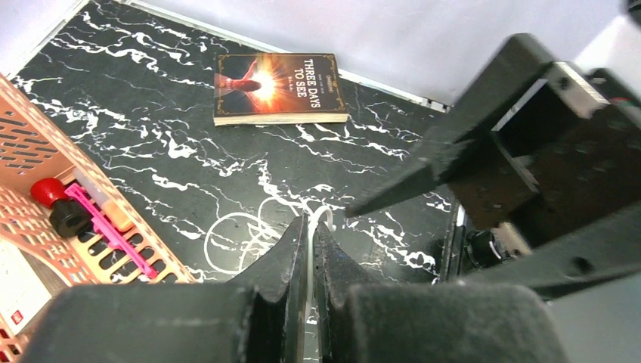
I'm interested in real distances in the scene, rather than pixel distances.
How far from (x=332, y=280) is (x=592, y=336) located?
0.55 m

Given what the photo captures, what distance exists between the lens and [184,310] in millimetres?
32

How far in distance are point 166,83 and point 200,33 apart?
123mm

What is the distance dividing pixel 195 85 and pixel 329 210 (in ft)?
0.98

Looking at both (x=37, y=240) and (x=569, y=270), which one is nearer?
(x=569, y=270)

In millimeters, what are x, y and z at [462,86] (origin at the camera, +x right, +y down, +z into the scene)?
(264, -175, 579)

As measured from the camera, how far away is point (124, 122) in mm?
489

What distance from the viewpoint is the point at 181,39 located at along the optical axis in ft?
1.86

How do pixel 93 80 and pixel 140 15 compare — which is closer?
pixel 93 80

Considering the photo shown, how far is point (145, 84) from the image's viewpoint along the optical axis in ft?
1.71

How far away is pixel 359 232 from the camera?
464mm

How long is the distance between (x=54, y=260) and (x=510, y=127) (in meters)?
0.41

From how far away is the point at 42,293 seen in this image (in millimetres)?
336

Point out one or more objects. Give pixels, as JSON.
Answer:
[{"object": "thin white cable", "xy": [310, 240]}]

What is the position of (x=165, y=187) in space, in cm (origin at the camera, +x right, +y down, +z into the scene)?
(-20.9, 0.5, 45.5)

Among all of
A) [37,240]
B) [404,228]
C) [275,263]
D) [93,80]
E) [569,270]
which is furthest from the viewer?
[93,80]

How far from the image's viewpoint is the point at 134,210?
411mm

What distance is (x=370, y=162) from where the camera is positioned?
51.3 cm
